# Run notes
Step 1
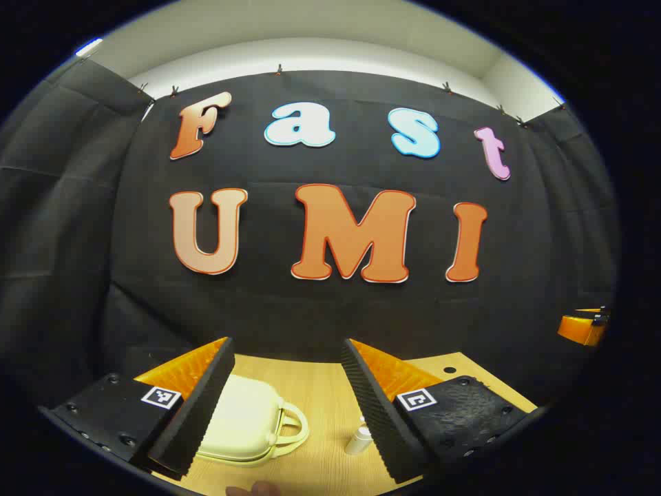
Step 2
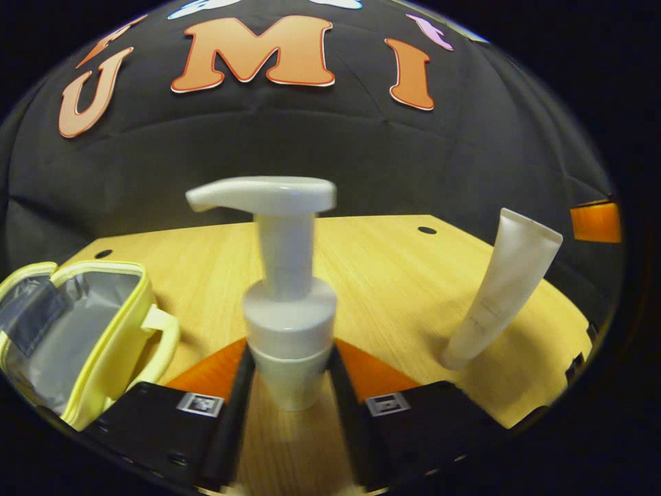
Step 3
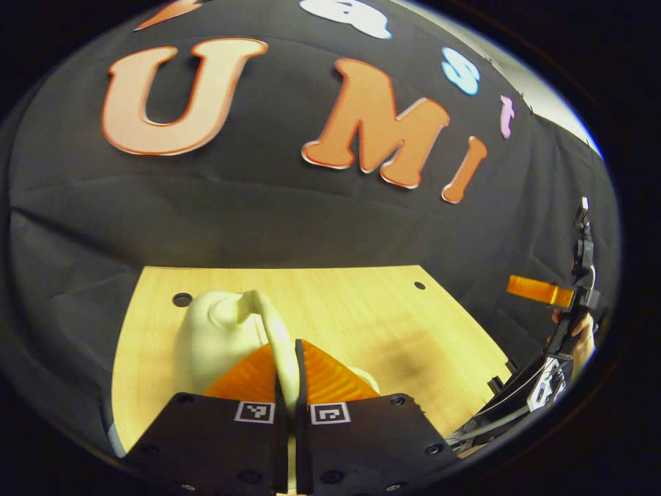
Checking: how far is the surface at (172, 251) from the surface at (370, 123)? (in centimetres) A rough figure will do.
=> They're about 57 cm apart.
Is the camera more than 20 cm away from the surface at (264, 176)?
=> yes
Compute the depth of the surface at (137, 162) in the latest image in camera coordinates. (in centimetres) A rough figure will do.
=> 27 cm, roughly.
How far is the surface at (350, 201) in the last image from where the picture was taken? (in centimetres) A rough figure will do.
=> Depth: 53 cm.
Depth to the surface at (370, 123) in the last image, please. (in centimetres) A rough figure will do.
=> About 39 cm.
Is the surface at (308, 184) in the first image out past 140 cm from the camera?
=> no
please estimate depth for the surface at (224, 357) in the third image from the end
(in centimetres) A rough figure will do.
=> 11 cm, roughly.
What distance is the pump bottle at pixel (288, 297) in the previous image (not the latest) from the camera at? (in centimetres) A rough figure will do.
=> Its depth is about 9 cm.
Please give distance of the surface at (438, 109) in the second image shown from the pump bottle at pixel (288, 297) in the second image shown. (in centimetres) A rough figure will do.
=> Approximately 77 cm.
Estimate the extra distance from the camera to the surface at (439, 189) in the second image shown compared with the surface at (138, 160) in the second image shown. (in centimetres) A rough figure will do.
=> Close to 34 cm.
